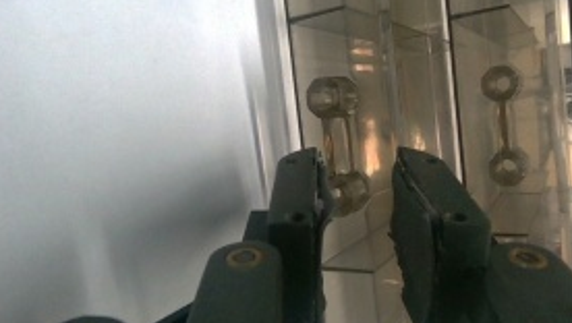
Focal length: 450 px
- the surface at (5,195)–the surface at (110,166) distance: 2cm.
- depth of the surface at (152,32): 9cm.
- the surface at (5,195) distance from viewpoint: 7cm.
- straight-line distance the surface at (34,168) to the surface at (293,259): 4cm.
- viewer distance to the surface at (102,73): 9cm.
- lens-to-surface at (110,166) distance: 9cm.
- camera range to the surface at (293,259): 8cm.
